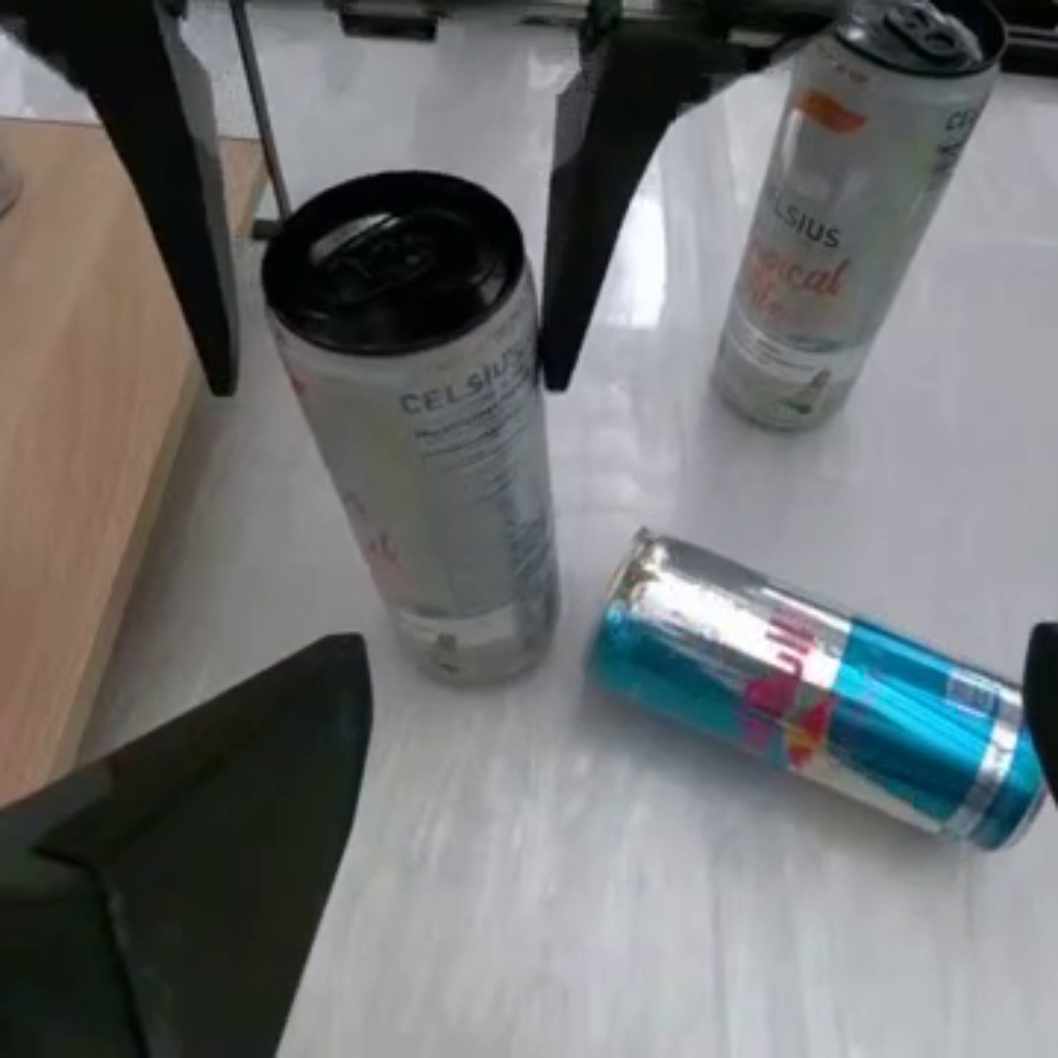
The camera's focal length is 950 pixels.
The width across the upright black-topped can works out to 51 millimetres.
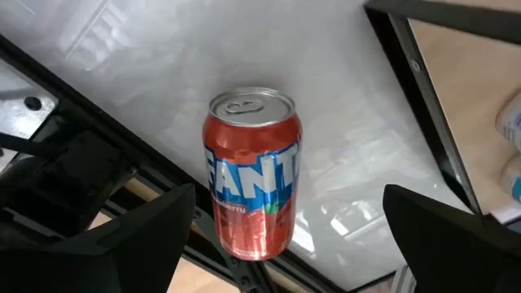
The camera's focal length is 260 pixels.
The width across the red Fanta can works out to 55 millimetres.
